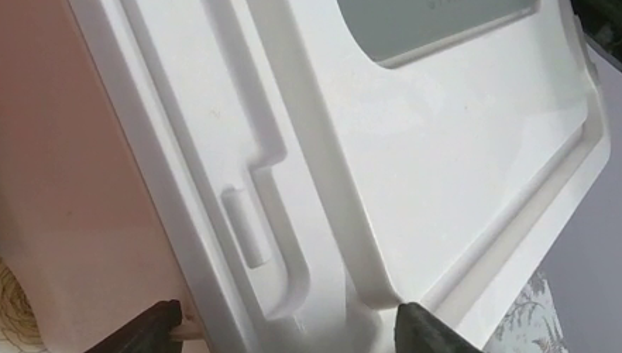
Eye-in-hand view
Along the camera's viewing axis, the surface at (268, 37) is 140mm out.
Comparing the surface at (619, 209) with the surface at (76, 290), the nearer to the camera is the surface at (76, 290).
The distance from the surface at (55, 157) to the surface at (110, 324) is 53mm.
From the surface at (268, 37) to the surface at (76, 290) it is 105mm.
